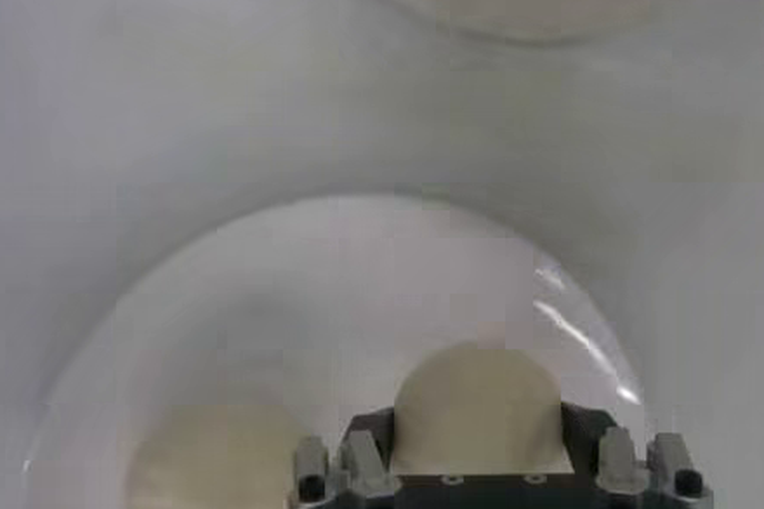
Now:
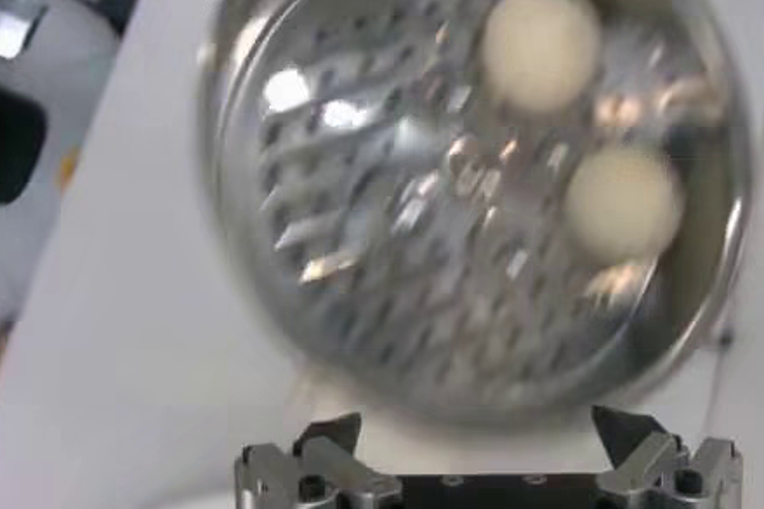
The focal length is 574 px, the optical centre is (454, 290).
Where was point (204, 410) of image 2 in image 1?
[243, 110]
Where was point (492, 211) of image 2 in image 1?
out of view
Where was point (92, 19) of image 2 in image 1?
out of view
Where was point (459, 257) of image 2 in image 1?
out of view
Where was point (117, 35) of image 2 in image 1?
out of view
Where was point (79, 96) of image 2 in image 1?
out of view
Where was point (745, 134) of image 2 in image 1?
out of view
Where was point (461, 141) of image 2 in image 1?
out of view
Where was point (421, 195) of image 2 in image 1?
out of view
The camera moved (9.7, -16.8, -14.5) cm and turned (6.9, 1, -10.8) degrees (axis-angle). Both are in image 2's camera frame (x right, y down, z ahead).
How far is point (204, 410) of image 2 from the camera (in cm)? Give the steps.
Match in image 1: (243, 110)
Lens distortion: small
Corrected for the turn = (243, 110) rotated by (-6.9, -1, 10.8) degrees = (269, 147)
Shift in y = 147 - 410 = -263 px
Pixels from centre = 147 - 290 = -143 px
Depth = (focal length * move down - pixels from centre * move ahead) / shift = (574 * (-16.8) - (-143) * (-14.5)) / (-263) = (-9643.2 - 2073.5) / (-263) = -11716.7 / (-263) = 44.6 cm
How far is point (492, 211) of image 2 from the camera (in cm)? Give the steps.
Match in image 1: out of view, so can't triangulate
Estimated depth ≈ 35.7 cm
